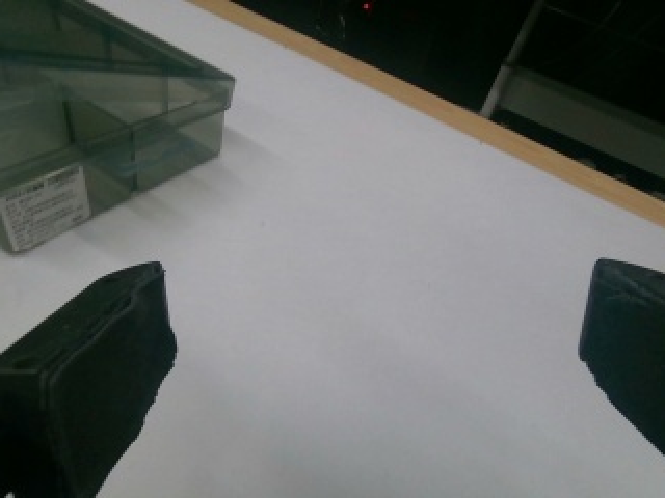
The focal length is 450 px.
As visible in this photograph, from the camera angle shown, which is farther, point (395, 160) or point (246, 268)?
point (395, 160)

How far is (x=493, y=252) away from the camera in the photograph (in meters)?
0.27

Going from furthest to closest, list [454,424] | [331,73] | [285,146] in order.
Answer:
[331,73]
[285,146]
[454,424]

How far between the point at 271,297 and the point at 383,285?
5.7cm

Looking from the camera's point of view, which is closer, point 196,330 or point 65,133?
point 196,330

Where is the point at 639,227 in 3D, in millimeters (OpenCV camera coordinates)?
(223, -16, 325)

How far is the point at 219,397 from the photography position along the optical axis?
16.4cm

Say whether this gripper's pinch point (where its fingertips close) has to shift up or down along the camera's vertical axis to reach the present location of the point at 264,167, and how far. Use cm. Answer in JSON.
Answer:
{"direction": "up", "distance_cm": 5.7}

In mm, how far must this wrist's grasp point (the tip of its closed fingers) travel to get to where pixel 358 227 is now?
143

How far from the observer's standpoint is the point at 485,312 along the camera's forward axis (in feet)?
0.75

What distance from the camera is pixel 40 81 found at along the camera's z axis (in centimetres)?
22.1

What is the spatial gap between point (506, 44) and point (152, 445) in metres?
1.69

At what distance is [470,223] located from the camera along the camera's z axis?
0.924ft

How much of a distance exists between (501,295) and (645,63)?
63.28 inches

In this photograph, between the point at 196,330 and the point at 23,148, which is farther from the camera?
the point at 23,148

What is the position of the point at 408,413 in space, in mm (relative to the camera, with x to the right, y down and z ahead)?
(30, 65, 177)

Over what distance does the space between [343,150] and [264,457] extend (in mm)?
213

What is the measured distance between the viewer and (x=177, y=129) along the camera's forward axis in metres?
0.22

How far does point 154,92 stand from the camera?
0.868 feet

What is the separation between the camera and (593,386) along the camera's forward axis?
20.7 cm

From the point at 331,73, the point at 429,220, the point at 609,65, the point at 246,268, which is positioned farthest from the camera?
the point at 609,65

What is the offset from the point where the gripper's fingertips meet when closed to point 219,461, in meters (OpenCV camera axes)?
(-0.047, 0.064, 0.036)

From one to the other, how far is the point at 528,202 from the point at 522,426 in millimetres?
179

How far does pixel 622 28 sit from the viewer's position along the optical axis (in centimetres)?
140.2

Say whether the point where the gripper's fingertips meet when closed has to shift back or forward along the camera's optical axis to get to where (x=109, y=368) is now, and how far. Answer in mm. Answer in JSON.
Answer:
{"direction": "back", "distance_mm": 45}

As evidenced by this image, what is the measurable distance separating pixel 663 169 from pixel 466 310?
1.67m

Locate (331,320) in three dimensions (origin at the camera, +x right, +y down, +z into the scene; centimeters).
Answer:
(0.0, 3.2, 20.1)
